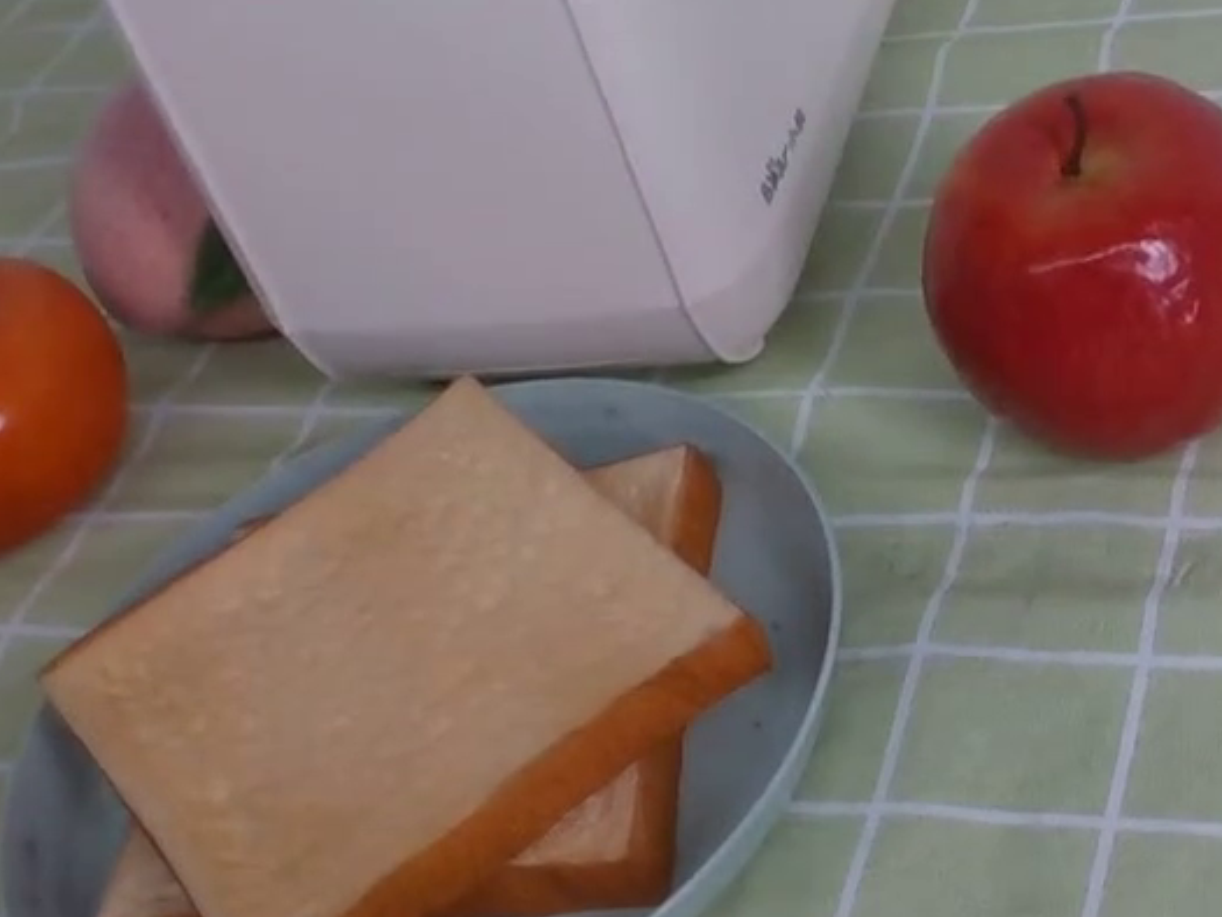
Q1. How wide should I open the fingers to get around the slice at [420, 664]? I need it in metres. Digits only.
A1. 0.113

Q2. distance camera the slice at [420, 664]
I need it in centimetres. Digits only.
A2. 43.3

